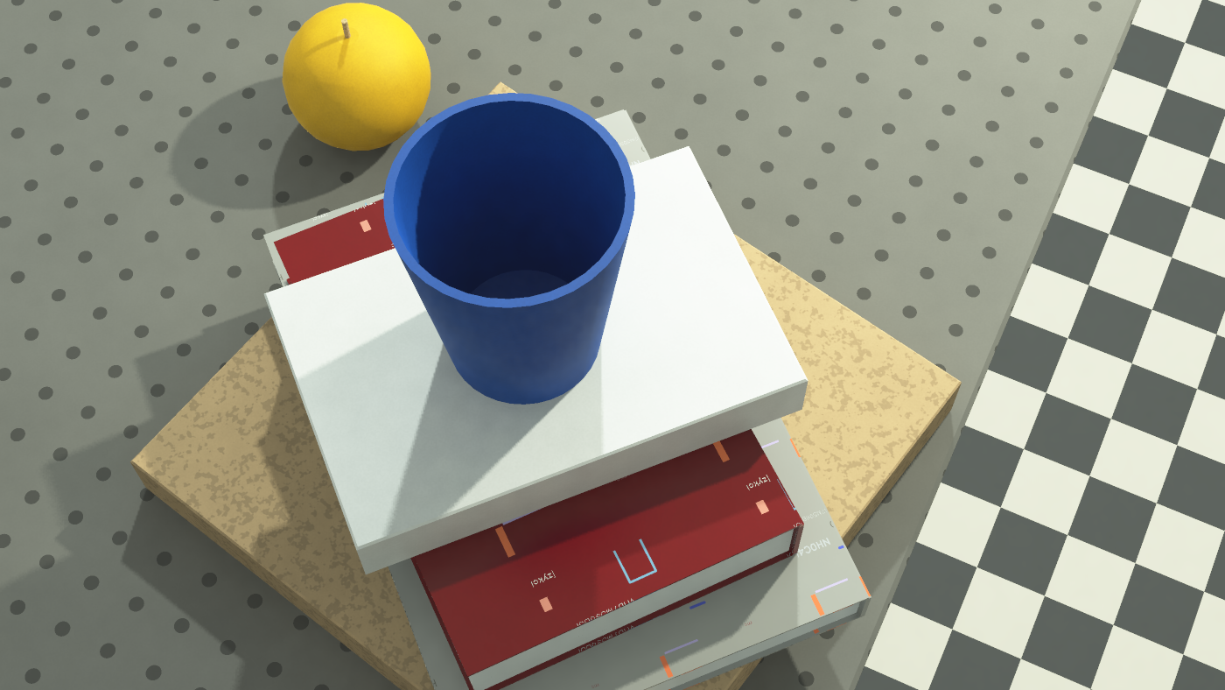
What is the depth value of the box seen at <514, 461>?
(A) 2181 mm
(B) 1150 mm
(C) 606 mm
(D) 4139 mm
(C) 606 mm

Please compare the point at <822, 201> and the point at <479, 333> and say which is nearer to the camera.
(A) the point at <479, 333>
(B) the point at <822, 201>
(A) the point at <479, 333>

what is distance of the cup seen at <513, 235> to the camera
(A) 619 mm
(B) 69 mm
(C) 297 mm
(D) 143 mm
(A) 619 mm

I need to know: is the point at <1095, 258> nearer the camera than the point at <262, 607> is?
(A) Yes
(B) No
(B) No

